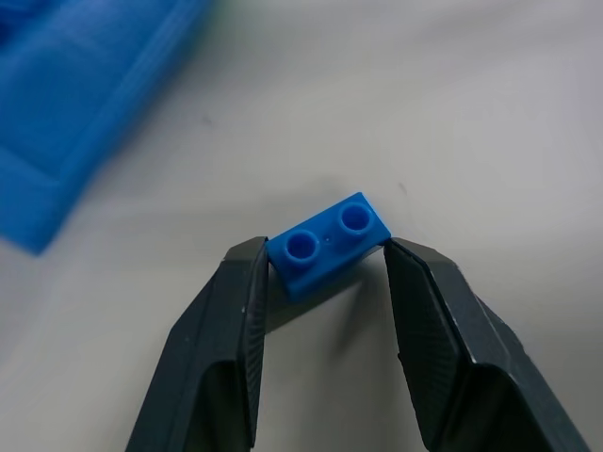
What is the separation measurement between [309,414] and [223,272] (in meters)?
0.041

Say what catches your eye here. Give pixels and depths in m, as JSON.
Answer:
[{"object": "small blue two-stud block", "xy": [328, 243], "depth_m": 0.095}]

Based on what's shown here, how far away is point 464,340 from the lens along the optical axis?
6.3cm

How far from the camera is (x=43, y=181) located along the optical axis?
0.091 m

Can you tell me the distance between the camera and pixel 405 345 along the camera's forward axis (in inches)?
3.56

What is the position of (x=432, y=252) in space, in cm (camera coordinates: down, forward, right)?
(0.6, 9.4, 3.3)

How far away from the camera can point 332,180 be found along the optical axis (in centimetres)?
11.9

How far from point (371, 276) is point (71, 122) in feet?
0.296

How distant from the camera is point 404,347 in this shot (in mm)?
89

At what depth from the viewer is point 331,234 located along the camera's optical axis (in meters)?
0.096

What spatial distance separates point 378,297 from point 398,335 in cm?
1.3

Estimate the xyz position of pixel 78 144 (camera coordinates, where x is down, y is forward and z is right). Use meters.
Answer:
(-0.022, 0.096, -0.058)

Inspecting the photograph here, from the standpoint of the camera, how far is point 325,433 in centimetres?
8.5

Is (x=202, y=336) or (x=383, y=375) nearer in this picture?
(x=202, y=336)

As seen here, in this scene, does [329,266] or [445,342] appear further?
[329,266]

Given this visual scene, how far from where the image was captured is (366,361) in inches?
3.67
